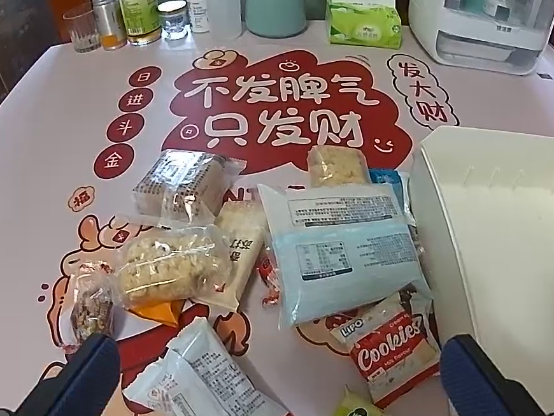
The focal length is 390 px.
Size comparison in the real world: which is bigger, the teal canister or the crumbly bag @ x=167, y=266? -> The teal canister.
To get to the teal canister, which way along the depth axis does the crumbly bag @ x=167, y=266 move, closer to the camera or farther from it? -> Farther.
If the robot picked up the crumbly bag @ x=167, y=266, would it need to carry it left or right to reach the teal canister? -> Right.
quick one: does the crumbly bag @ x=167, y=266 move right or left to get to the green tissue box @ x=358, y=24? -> Right.
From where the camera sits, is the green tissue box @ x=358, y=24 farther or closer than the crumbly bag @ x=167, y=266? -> Farther.
